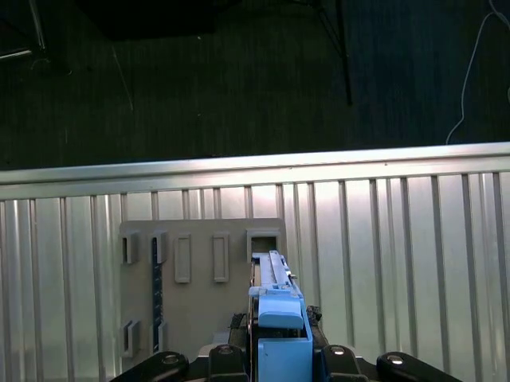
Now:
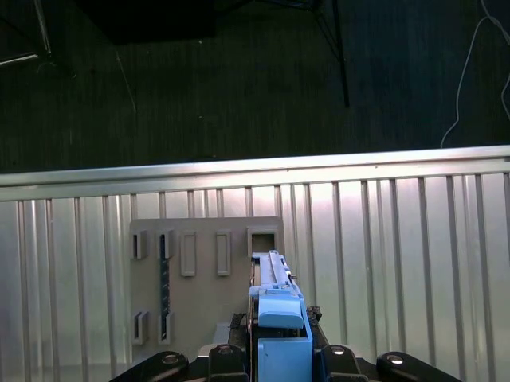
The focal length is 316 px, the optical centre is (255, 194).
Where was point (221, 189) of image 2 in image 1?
[218, 189]
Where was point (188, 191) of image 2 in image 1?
[183, 190]
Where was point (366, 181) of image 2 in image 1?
[375, 179]
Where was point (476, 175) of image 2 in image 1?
[494, 173]
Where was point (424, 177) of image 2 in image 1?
[437, 176]
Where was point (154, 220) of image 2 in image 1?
[146, 222]
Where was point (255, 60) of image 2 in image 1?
[255, 57]
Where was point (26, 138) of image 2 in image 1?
[20, 137]
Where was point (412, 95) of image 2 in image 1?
[416, 92]
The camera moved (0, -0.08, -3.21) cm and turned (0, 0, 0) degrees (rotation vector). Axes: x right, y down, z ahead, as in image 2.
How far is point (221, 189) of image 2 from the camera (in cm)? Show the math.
Same point in image 1: (218, 189)
Lens distortion: small
With the camera's turn undone = (218, 189) rotated by (0, 0, 0) degrees = (218, 189)
Parallax in x = 218 - 221 = -3 px, too small to triangulate
Depth ~ 43.2 cm
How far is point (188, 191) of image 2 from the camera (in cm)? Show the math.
Same point in image 1: (183, 190)
Lens distortion: small
With the camera's turn undone = (183, 190) rotated by (0, 0, 0) degrees = (183, 190)
Parallax in x = 183 - 188 = -5 px, too small to triangulate
Depth ~ 43.2 cm
